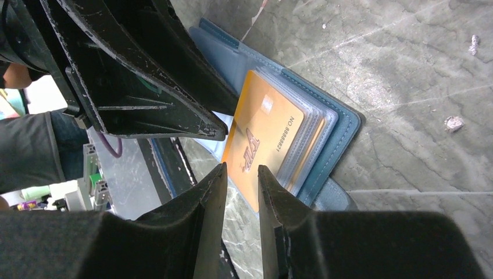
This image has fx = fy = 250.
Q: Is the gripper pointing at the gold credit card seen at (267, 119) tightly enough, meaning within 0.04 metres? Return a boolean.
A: True
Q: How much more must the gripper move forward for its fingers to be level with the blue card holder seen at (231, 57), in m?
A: 0.082
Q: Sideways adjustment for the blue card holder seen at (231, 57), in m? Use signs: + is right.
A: -0.009
